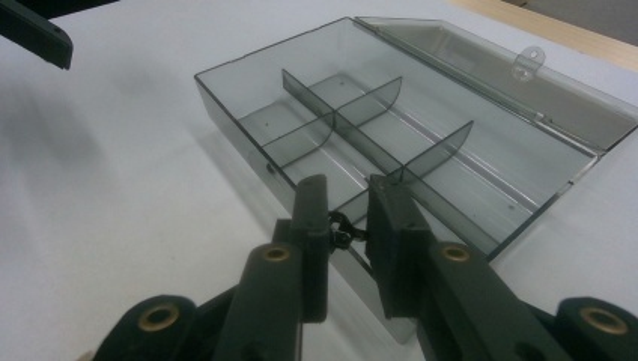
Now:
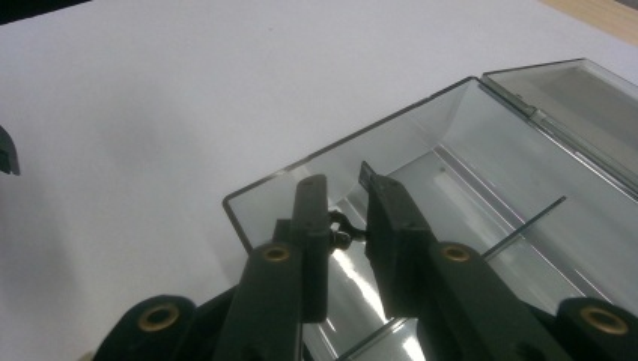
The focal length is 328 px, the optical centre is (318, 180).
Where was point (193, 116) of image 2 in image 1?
[175, 68]
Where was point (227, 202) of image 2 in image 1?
[197, 76]
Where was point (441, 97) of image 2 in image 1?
[327, 27]
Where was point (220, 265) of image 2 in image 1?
[196, 140]
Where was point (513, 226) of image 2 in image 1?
[384, 108]
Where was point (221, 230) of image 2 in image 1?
[197, 124]
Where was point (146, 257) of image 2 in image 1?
[147, 141]
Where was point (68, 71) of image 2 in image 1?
[82, 49]
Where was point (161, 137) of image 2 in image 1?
[153, 81]
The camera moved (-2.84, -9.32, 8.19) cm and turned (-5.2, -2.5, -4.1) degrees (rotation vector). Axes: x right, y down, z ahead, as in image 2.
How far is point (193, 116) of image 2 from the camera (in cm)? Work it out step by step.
Match in image 1: (175, 68)
Lens distortion: small
With the camera's turn undone = (175, 68) rotated by (5.2, 2.5, 4.1) degrees = (196, 26)
Disparity in y = 26 - 116 = -90 px
Pixels from centre = 26 - 180 = -154 px
Depth = (focal length * move down - pixels from centre * move ahead) / disparity = (328 * (-9.32) - (-154) * 8.19) / (-90) = (-3056.96 - (-1261.26)) / (-90) = -1795.7 / (-90) = 20.0 cm
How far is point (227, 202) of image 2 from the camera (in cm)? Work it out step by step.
Match in image 1: (197, 76)
Lens distortion: small
With the camera's turn undone = (197, 76) rotated by (5.2, 2.5, 4.1) degrees = (218, 36)
Disparity in y = 36 - 202 = -166 px
Pixels from centre = 36 - 180 = -144 px
Depth = (focal length * move down - pixels from centre * move ahead) / disparity = (328 * (-9.32) - (-144) * 8.19) / (-166) = (-3056.96 - (-1179.36)) / (-166) = -1877.6 / (-166) = 11.3 cm
